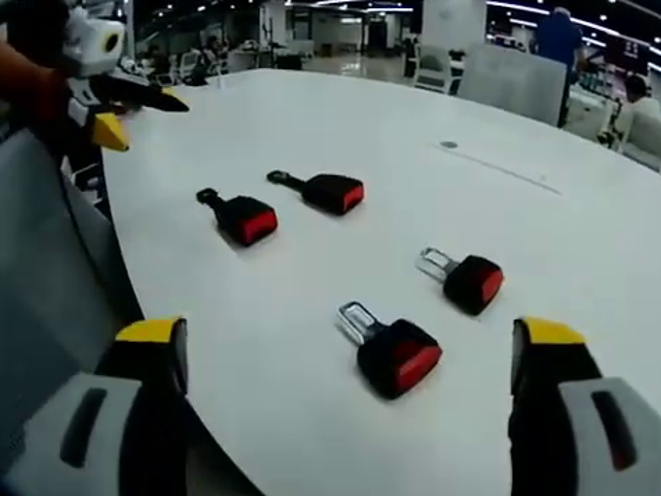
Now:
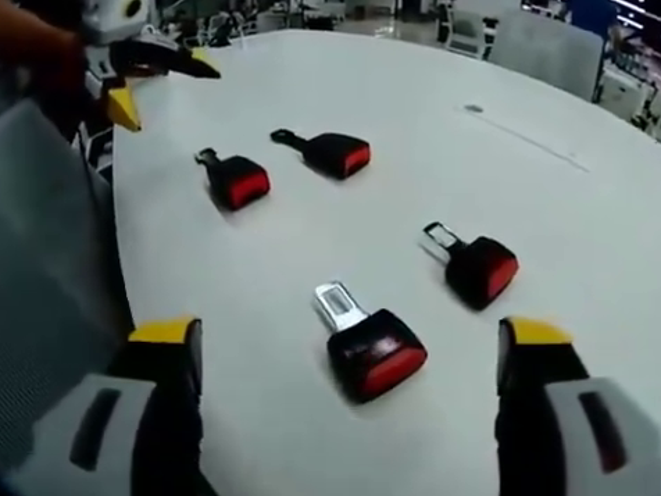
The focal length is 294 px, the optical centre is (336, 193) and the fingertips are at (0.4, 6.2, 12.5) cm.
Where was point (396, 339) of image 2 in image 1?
[416, 342]
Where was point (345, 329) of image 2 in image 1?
[369, 341]
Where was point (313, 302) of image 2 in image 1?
[336, 322]
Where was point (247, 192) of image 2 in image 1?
[258, 229]
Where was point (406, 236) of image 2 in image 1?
[404, 261]
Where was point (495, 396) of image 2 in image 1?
[509, 395]
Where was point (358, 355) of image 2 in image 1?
[387, 358]
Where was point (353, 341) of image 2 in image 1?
[379, 348]
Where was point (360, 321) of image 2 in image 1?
[381, 332]
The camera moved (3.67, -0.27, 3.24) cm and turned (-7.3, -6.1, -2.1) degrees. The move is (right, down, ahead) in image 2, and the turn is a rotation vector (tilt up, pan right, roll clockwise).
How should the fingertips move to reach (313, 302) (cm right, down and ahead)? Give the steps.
Match in image 1: (336, 322)
Lens distortion: small
Corrected for the turn = (336, 322) rotated by (7.3, 6.1, 2.1) degrees = (363, 280)
Disparity in x = 363 - 313 = 50 px
Pixels from centre = 363 - 336 = 27 px
Depth = (focal length * move right - pixels from centre * move ahead) / disparity = (294 * 3.67 - 27 * 3.24) / 50 = (1078.98 - 87.48) / 50 = 991.5 / 50 = 19.8 cm
Right of the camera: about -1.6 cm
Down from the camera: about 7.7 cm
From the fingertips = (right, down, depth) - fingertips = (-1.6, 7.7, 19.8) - (0.4, 6.2, 12.5) = (-2.0, 1.5, 7.3) cm
Between the fingers? no
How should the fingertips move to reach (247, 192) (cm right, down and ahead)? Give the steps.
Match in image 1: (258, 229)
Lens distortion: small
Corrected for the turn = (258, 229) rotated by (7.3, 6.1, 2.1) degrees = (291, 189)
Disparity in x = 291 - 247 = 44 px
Pixels from centre = 291 - 336 = -45 px
Depth = (focal length * move right - pixels from centre * move ahead) / disparity = (294 * 3.67 - (-45) * 3.24) / 44 = (1078.98 - (-145.8)) / 44 = 1224.78 / 44 = 27.8 cm
Right of the camera: about -8.6 cm
Down from the camera: about -0.1 cm
From the fingertips = (right, down, depth) - fingertips = (-8.6, -0.1, 27.8) - (0.4, 6.2, 12.5) = (-9.0, -6.3, 15.3) cm
Between the fingers? no
